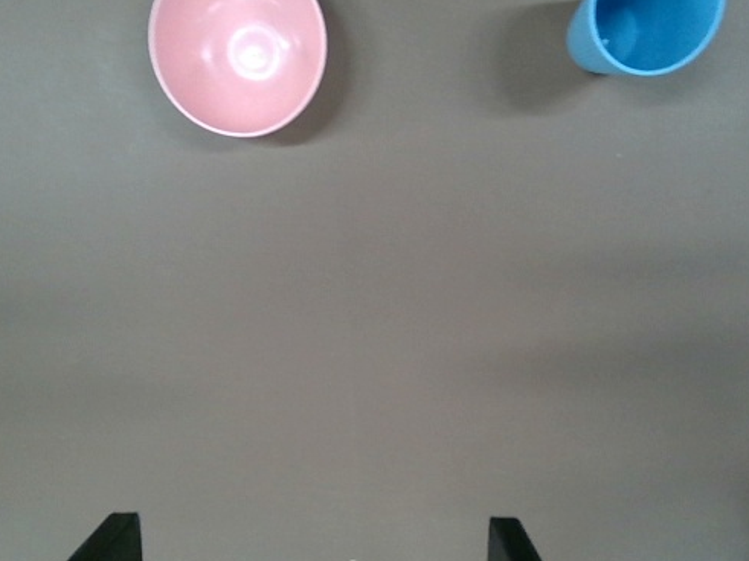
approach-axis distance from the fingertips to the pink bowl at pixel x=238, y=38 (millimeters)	351
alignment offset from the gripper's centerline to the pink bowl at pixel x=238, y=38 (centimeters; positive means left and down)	(+8.5, -24.8)
